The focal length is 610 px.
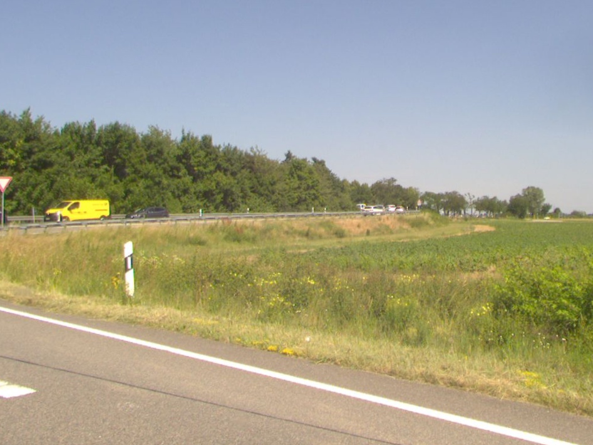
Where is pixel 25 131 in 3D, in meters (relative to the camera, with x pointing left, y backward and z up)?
(24.59, -57.39, 7.99)

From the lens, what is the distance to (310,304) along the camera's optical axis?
10908 mm

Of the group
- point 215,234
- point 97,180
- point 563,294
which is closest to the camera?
point 563,294

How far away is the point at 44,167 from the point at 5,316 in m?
52.9

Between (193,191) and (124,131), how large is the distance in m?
9.85

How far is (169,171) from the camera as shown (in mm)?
71178

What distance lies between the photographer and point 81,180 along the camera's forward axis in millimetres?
60324

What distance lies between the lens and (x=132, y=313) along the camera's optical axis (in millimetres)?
9153

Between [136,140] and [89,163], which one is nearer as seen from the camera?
[89,163]

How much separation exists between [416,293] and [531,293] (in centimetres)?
190

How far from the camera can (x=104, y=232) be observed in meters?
37.2

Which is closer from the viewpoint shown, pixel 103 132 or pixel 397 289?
pixel 397 289

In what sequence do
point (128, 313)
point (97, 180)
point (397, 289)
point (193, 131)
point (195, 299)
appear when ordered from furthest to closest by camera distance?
point (193, 131) → point (97, 180) → point (195, 299) → point (397, 289) → point (128, 313)

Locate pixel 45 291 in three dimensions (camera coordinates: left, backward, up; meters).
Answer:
(5.07, -12.85, -1.33)

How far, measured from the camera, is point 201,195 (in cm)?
7253

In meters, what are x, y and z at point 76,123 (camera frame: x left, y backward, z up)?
(22.46, -64.22, 9.79)

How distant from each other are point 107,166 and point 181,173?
8.92m

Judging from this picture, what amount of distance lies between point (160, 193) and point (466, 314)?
61.4 meters

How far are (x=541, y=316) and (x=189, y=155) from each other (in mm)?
67459

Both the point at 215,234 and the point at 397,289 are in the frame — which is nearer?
the point at 397,289

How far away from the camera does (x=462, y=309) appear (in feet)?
31.9

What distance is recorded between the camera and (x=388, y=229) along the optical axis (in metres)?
78.2

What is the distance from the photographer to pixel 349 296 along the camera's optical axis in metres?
9.83
